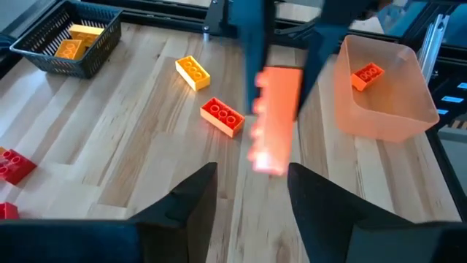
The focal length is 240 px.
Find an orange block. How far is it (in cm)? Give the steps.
Pixel: (224, 117)
Edge pixels: (205, 104), (240, 129)
Size in pixels = √((240 − 205)² + (129 − 104)²) = 43 px
Real size ≈ 7.0 cm
Distance from the camera = focal length × real size / size in pixels = 240 × 7.0 / 43 = 39.1 cm
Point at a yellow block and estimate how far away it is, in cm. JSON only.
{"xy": [85, 33], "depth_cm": 43.8}
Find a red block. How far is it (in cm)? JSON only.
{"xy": [17, 166], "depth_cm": 29.5}
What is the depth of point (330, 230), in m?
0.07
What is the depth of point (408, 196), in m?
0.34
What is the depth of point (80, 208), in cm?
29.2
